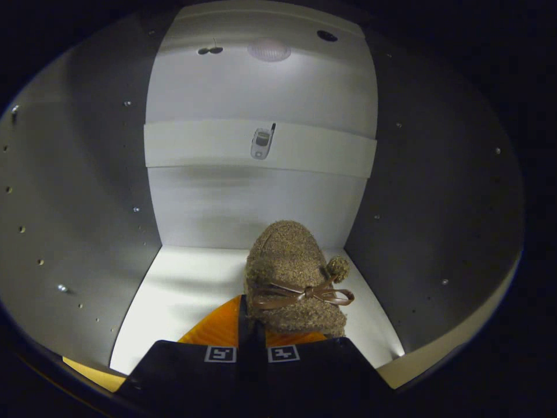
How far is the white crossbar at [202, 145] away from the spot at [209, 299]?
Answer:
9.2 in
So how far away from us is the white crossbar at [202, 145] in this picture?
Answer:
9.0 in
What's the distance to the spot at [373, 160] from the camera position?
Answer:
10.7 in
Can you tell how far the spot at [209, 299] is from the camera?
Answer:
8.1 in
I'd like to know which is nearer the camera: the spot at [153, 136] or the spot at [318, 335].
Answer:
the spot at [318, 335]
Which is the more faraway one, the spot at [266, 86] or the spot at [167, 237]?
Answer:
the spot at [167, 237]
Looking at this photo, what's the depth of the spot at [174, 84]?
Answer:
7.0 in
